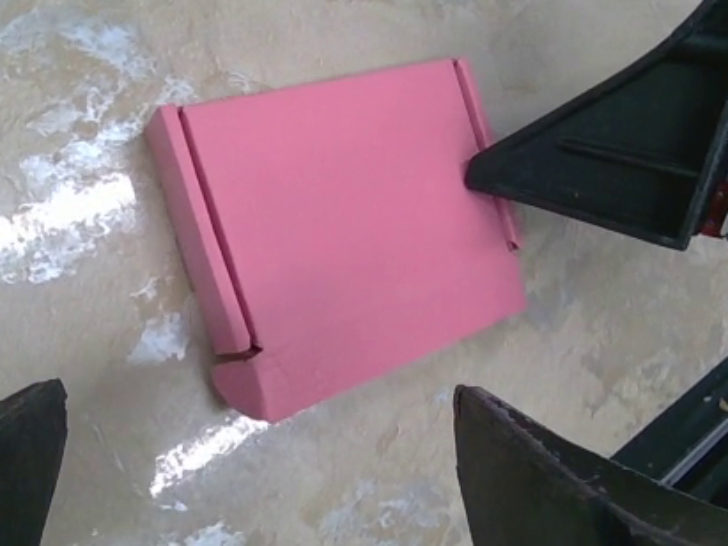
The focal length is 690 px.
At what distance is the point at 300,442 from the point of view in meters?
0.247

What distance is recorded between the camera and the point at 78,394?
20.7cm

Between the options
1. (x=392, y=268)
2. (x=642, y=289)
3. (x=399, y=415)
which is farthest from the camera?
(x=642, y=289)

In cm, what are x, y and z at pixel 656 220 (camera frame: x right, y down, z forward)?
(9.8, -1.7, 24.3)

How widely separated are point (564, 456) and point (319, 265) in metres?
0.138

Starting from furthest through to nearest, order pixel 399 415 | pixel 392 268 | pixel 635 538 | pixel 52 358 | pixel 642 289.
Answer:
1. pixel 642 289
2. pixel 399 415
3. pixel 392 268
4. pixel 52 358
5. pixel 635 538

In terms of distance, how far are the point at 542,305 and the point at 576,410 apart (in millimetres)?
51

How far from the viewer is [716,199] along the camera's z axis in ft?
0.771

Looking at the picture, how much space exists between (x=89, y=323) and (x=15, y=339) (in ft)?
0.075

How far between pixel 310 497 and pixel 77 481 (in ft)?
0.272

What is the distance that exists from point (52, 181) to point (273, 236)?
7.3cm

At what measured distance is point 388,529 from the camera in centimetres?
26.3

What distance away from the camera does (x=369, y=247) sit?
24.3cm

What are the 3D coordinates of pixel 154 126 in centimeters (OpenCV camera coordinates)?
(-6.8, -4.7, 21.9)

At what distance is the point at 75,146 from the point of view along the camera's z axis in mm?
216

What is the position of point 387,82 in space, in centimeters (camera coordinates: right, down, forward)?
(0.8, -7.0, 25.9)

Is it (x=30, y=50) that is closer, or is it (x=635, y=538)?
(x=635, y=538)

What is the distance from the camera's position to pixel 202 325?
0.763 ft

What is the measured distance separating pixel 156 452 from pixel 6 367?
0.054 metres

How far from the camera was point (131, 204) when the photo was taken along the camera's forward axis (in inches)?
8.84

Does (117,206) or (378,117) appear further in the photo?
(378,117)

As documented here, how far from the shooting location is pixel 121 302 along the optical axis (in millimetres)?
218

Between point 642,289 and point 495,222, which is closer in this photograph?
point 495,222
